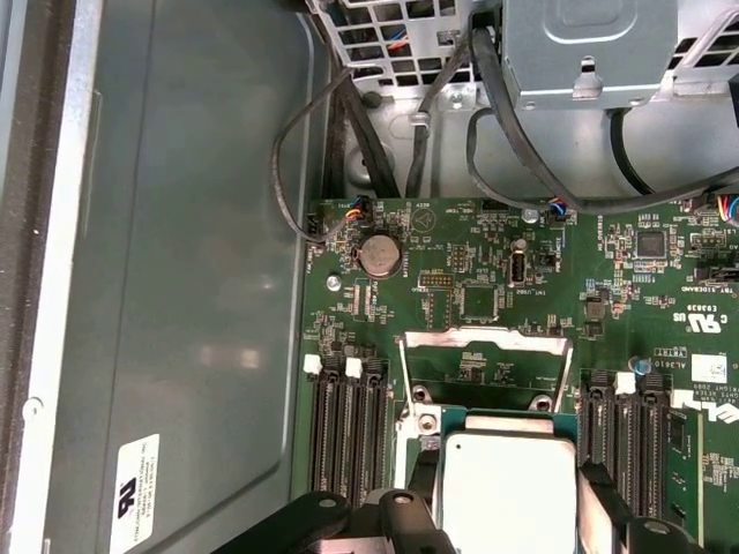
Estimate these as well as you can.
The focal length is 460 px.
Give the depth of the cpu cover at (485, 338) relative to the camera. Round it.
8 inches.
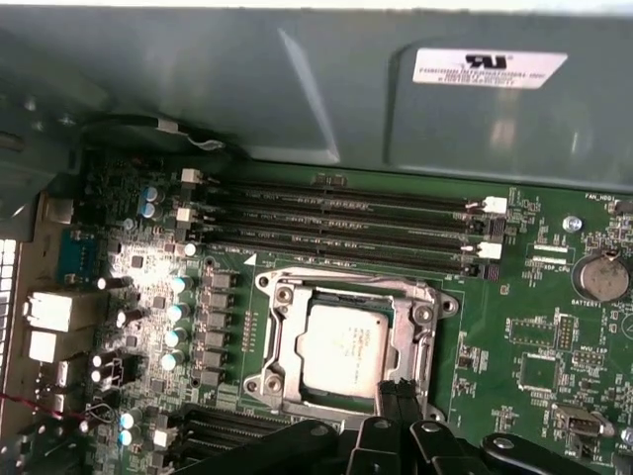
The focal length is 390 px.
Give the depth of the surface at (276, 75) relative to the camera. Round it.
4 inches.
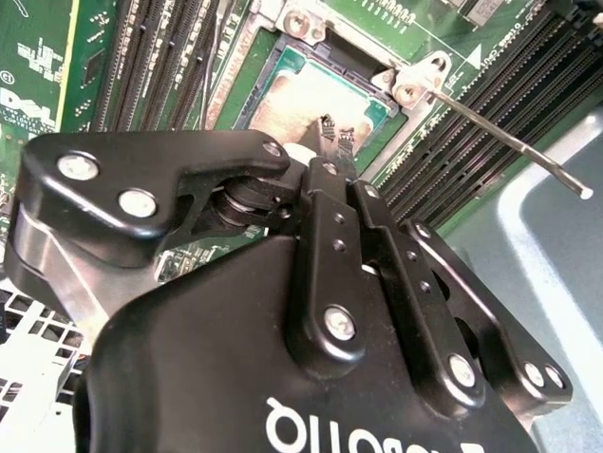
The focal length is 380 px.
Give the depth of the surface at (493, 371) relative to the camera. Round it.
4 inches.
